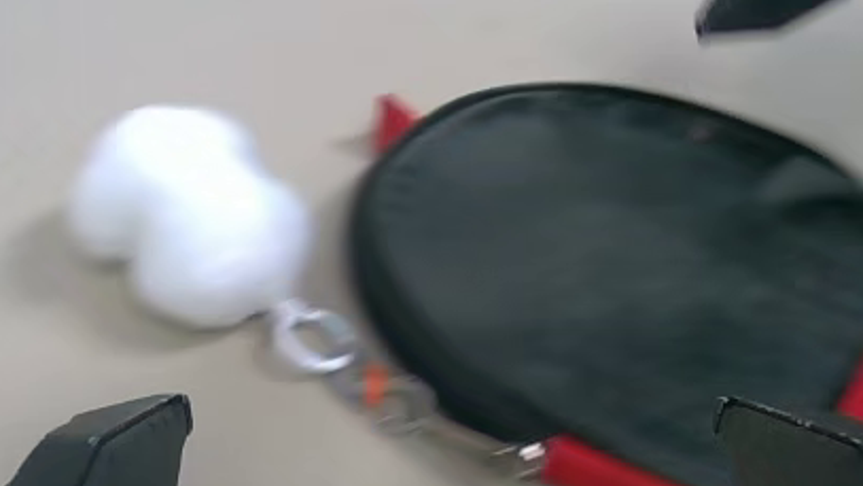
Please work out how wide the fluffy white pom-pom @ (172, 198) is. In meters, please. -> 0.062 m
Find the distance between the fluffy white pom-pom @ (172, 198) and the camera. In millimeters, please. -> 210 mm
